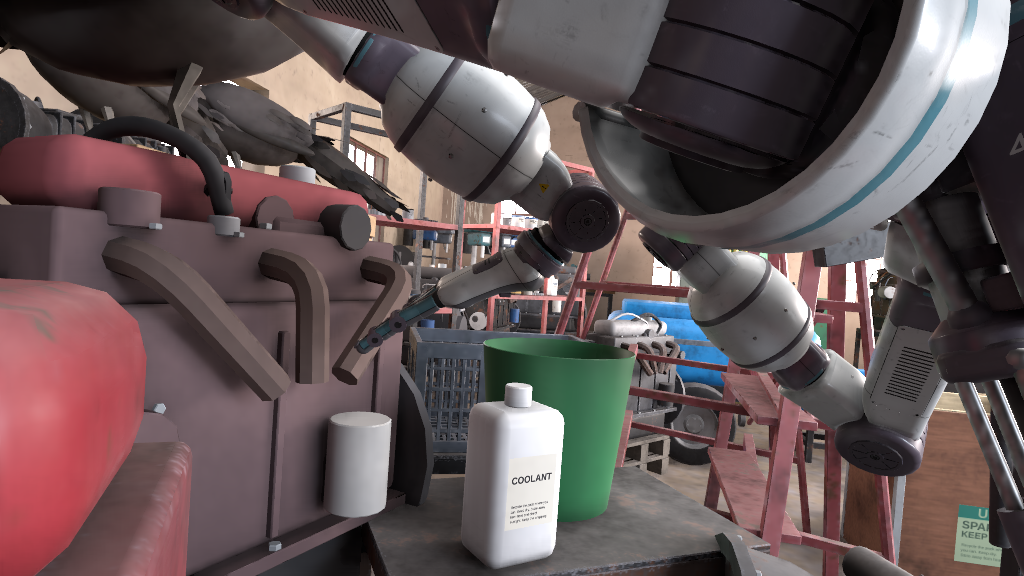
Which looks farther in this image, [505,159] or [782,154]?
[505,159]

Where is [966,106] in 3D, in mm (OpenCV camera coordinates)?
(226, -90, 307)

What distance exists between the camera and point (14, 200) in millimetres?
697

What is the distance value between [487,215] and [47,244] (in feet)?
32.777

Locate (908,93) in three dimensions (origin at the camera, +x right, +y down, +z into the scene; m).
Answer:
(0.179, -0.088, 0.279)

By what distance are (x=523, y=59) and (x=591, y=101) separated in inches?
1.95

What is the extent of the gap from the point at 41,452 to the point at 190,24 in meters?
0.732

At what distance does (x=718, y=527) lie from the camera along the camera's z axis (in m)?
1.068

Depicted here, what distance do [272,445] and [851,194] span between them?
758 millimetres

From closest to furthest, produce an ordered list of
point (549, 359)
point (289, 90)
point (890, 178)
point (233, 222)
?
point (890, 178)
point (233, 222)
point (549, 359)
point (289, 90)

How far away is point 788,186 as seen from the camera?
31.3 centimetres

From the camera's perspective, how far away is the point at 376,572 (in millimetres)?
905

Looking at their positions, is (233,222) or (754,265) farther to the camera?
(754,265)

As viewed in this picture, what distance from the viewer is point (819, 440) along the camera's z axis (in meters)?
4.824

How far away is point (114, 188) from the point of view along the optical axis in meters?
0.650

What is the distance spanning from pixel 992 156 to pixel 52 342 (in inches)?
19.10

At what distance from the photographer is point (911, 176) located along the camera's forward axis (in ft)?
1.057

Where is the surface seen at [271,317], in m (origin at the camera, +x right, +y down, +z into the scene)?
(-0.317, 0.039, 0.815)

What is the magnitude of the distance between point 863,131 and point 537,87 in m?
9.754

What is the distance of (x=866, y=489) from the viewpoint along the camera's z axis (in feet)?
8.898

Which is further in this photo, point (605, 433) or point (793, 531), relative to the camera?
point (793, 531)

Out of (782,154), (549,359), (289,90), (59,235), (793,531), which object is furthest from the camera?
(289,90)

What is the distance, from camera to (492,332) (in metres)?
1.938
